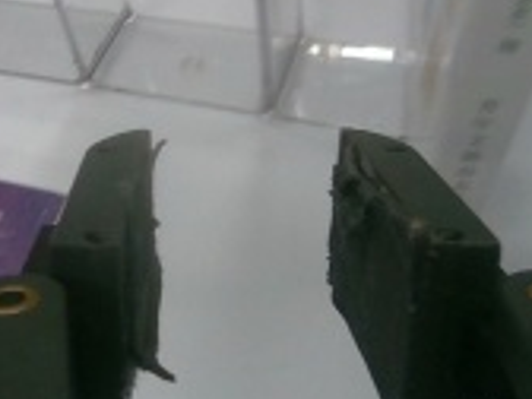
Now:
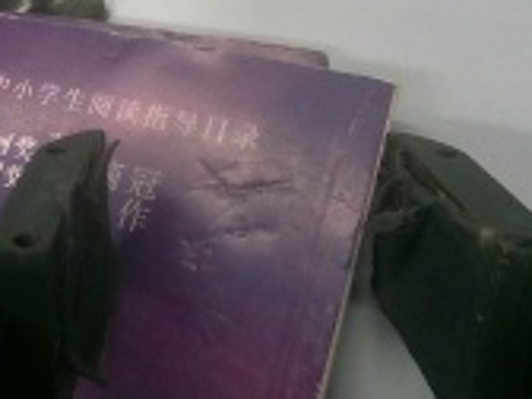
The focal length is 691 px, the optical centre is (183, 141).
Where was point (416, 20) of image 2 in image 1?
hidden
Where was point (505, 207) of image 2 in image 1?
on the gripper
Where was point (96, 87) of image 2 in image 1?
out of view
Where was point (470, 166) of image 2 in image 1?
on the gripper
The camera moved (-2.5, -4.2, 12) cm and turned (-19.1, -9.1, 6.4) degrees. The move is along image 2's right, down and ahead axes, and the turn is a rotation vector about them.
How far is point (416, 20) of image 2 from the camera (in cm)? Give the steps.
Same point in image 1: hidden, so can't triangulate
Depth by eye ≈ 12.1 cm
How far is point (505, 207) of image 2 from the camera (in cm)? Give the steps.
Same point in image 1: it moves with the camera, so can't triangulate
Depth by eye ≈ 7.2 cm
